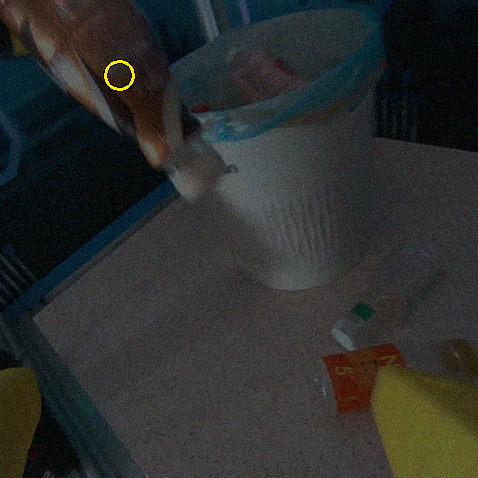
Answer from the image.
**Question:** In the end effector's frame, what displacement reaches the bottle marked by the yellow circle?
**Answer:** 0.041 m to the left, 0.062 m up and 0.140 m forward

